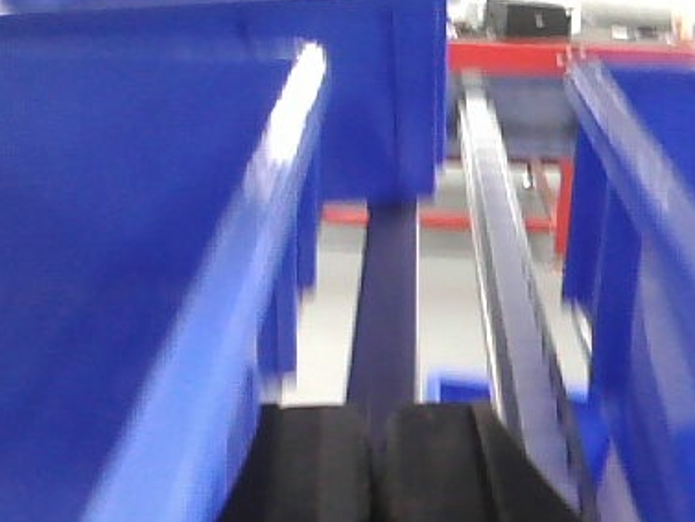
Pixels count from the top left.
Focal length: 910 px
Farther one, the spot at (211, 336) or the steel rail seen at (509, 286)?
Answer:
I think the steel rail seen at (509, 286).
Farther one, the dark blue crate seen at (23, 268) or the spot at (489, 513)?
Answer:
I think the dark blue crate seen at (23, 268).
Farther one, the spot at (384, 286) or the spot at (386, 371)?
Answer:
I think the spot at (384, 286).
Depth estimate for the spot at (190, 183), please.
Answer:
The camera is 22.9 inches from the spot at (190, 183).
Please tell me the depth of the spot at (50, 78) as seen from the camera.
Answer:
The camera is 22.0 inches from the spot at (50, 78).
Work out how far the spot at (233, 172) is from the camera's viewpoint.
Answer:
Somewhere near 22.6 inches.
